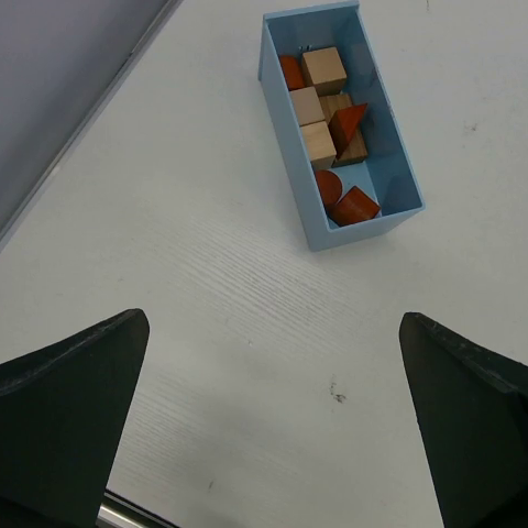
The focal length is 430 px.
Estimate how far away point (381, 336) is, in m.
0.35
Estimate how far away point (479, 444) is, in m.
0.09
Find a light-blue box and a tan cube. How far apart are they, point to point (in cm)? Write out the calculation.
Light-blue box: pixel (295, 32), depth: about 33.7 cm
Tan cube: pixel (321, 65), depth: about 35.7 cm
Offset in the image plane: about 2.8 cm
Depth offset = 35.7 - 33.7 = 2.0 cm
Distance = sqrt(offset in the image plane^2 + depth offset^2) = sqrt(2.8^2 + 2.0^2) = 3.4 cm
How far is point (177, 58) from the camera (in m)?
0.37
